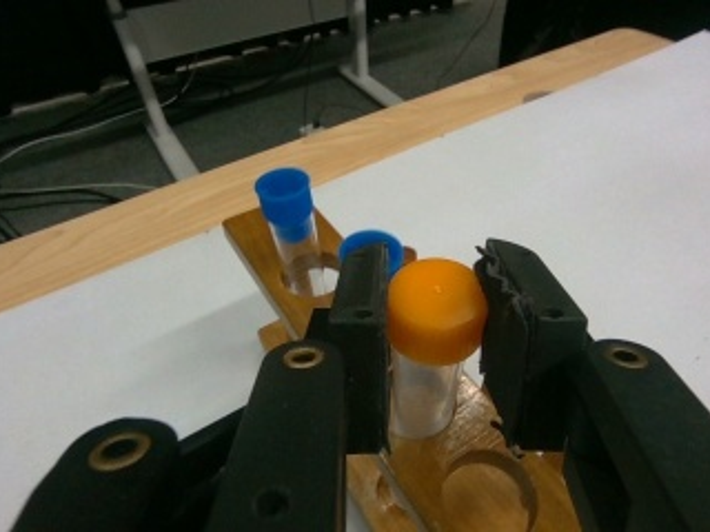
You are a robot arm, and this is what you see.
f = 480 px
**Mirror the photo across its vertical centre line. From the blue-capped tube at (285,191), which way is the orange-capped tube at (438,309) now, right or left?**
left

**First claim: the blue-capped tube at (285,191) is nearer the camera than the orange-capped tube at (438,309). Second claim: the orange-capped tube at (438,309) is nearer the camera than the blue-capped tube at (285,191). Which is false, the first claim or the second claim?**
the first claim

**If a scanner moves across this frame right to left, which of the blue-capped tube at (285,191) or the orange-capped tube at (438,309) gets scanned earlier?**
the orange-capped tube

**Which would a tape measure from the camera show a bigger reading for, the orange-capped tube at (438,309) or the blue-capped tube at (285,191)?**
the blue-capped tube

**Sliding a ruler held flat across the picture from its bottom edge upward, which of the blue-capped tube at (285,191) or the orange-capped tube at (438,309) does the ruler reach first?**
the orange-capped tube

